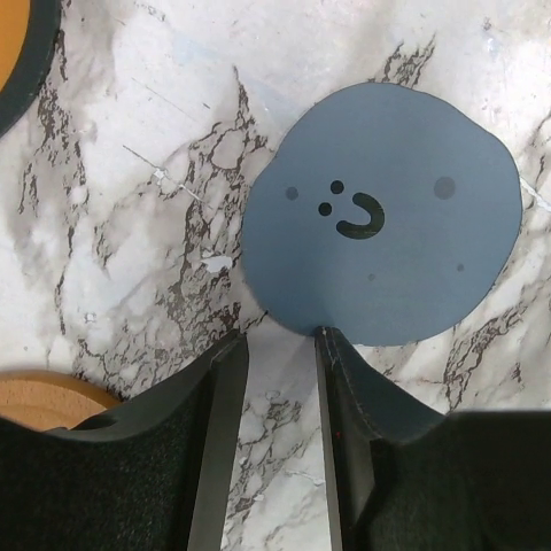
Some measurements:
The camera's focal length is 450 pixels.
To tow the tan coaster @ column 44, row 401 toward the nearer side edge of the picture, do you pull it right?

no

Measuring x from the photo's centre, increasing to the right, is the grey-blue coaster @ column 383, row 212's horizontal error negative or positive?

positive

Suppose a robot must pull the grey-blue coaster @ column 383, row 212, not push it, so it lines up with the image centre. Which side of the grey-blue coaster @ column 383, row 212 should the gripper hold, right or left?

left

